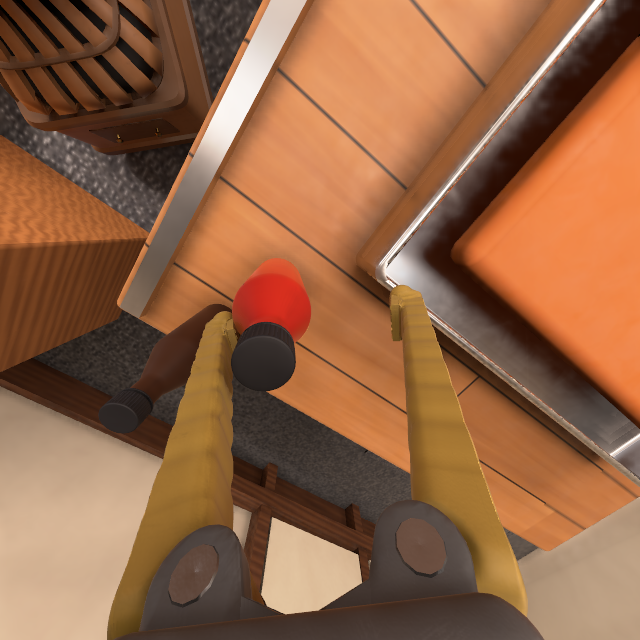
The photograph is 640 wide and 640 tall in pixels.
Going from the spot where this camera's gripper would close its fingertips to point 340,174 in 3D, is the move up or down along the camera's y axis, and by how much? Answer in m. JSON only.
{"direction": "up", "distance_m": 0.194}

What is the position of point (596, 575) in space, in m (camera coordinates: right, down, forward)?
(2.078, 1.920, 1.831)

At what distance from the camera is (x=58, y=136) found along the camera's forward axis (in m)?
1.040

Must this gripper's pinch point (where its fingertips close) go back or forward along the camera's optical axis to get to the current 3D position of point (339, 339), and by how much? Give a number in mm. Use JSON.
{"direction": "forward", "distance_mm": 179}

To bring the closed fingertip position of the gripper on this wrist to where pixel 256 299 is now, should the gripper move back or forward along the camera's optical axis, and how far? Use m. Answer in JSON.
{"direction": "back", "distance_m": 0.054}

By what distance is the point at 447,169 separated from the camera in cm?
23.3

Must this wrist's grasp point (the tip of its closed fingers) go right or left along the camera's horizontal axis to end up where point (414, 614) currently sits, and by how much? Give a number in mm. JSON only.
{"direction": "right", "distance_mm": 19}

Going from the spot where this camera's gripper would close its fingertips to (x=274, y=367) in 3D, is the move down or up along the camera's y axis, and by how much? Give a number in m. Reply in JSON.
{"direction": "down", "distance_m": 0.027}

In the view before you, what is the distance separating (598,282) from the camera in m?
0.286

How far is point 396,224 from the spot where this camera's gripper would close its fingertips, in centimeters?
14.3

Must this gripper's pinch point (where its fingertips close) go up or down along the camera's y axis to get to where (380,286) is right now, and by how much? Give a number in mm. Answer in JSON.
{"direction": "up", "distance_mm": 51}

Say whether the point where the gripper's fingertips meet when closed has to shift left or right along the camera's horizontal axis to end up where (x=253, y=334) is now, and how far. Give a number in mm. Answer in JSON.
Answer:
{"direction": "left", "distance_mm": 29}

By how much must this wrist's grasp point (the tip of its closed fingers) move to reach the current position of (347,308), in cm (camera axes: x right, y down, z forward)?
(5.0, -1.7, 16.0)

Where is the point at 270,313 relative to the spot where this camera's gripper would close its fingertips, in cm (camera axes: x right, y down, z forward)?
(-2.8, -0.3, -6.8)

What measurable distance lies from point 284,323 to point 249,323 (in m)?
0.024

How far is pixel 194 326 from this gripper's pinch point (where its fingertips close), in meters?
0.158

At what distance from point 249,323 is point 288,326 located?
0.027 meters

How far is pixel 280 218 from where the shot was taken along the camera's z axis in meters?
0.345

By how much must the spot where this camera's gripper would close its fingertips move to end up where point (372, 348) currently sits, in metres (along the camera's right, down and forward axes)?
(0.096, 0.051, 0.186)

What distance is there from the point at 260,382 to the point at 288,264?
0.209 m
